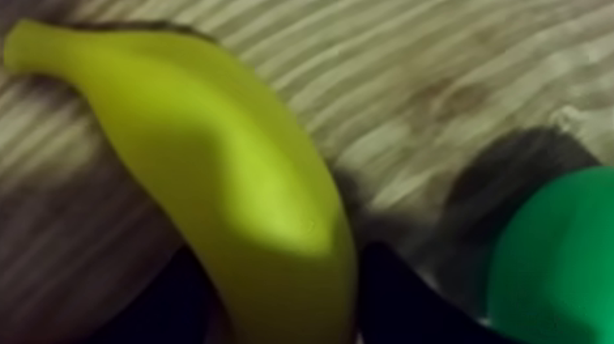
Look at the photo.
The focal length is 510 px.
Question: Hey, which is nearer the camera, the banana at pixel x=227, y=190 or the board at pixel x=426, y=45?
Answer: the banana

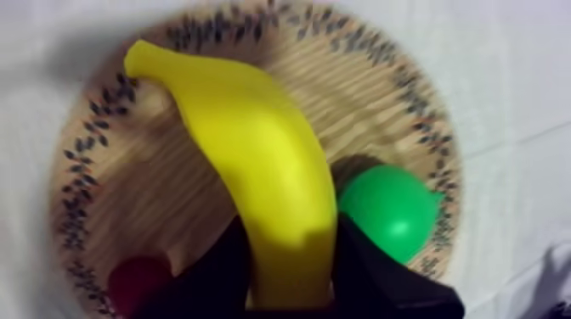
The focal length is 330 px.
Question: Hey, which is nearer the camera, the banana at pixel x=262, y=178 or the spot at x=282, y=15?
Answer: the banana at pixel x=262, y=178

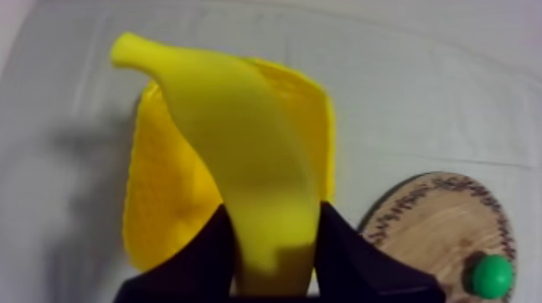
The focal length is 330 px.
Question: Hey, which is nearer the camera, the spot at x=503, y=225 or the spot at x=277, y=194?
Answer: the spot at x=277, y=194

